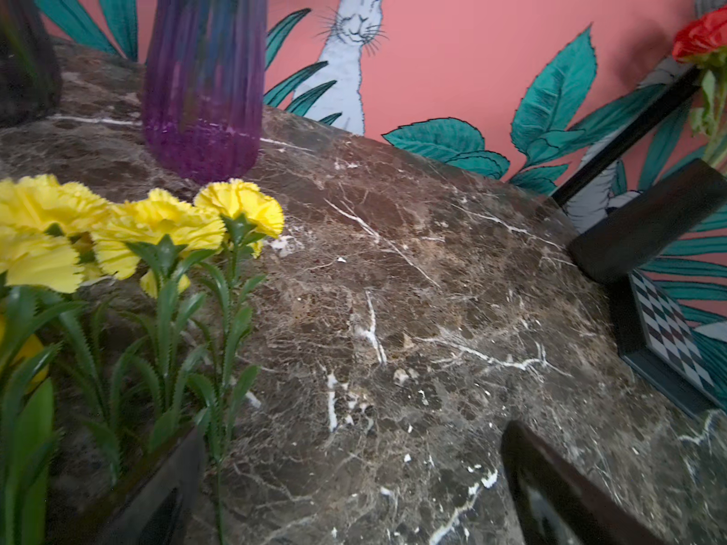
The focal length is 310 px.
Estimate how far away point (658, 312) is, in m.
0.521
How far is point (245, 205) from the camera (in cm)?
23.8
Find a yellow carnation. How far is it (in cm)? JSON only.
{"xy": [150, 218], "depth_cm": 18.7}
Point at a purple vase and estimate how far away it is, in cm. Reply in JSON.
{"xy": [204, 65], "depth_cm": 23.5}
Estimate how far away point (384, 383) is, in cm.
25.8
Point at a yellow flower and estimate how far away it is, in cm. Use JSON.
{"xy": [235, 197], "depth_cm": 23.5}
